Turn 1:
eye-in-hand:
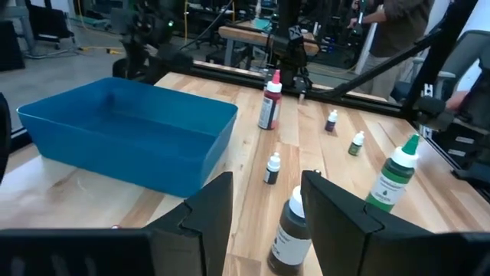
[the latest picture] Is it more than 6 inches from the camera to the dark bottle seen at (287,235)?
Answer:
yes
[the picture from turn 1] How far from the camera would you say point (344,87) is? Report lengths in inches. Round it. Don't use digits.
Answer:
twenty-eight inches
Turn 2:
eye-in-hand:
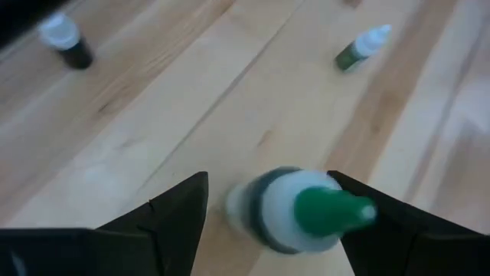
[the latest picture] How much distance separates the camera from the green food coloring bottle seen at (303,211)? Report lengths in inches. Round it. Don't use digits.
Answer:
three inches
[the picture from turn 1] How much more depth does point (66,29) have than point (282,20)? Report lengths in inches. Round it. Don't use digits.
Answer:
one hundred twelve inches
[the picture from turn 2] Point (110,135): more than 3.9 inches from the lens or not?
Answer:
yes
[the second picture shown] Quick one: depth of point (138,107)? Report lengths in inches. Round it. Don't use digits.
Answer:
seven inches
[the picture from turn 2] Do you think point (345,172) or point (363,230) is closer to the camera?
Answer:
point (363,230)
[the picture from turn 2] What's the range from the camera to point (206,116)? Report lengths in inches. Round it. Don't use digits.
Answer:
seven inches
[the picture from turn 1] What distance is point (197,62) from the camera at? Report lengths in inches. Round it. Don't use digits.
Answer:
thirty-three inches
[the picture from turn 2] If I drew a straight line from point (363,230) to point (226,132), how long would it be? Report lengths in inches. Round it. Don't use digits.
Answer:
five inches
